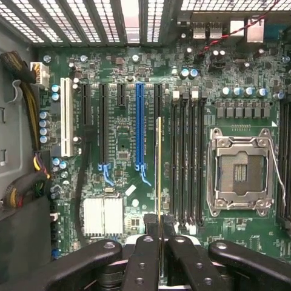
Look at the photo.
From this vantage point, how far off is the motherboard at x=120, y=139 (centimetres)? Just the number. 27
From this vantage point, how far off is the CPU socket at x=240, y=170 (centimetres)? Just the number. 27
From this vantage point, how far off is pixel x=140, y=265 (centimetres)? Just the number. 8
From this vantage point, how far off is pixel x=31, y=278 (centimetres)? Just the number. 8
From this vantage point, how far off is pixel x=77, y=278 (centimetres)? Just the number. 8
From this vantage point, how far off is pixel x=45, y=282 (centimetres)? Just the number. 8
